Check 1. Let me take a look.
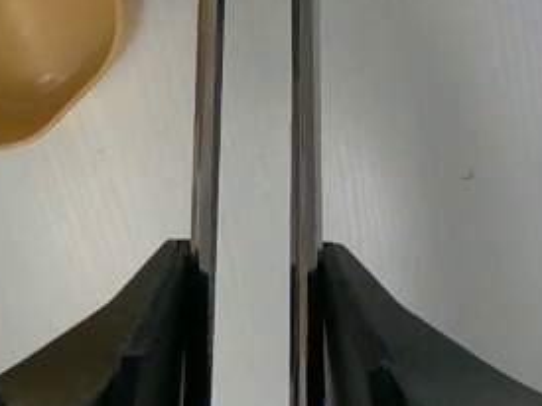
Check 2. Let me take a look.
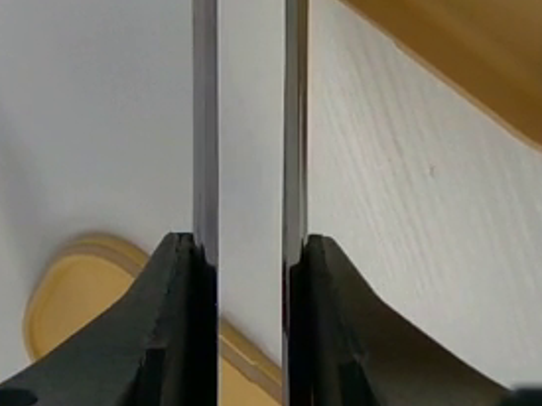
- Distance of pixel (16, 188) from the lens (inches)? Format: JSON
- {"estimate_in": 14.6}
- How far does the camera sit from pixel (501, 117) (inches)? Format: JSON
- {"estimate_in": 8.9}
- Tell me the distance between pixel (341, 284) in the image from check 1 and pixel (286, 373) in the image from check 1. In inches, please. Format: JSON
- {"estimate_in": 11.0}
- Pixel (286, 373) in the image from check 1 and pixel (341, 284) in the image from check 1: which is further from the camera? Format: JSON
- {"estimate": "pixel (286, 373) in the image from check 1"}
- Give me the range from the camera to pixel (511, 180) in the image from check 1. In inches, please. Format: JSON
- {"estimate_in": 13.3}
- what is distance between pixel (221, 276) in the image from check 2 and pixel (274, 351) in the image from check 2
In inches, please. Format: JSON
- {"estimate_in": 1.6}
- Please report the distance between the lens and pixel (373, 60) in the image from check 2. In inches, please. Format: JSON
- {"estimate_in": 10.9}
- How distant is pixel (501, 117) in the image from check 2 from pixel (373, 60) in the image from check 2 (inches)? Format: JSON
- {"estimate_in": 2.6}
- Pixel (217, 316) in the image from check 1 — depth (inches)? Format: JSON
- {"estimate_in": 14.8}
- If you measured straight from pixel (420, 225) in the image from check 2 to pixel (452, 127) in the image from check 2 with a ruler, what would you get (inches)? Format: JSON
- {"estimate_in": 1.6}
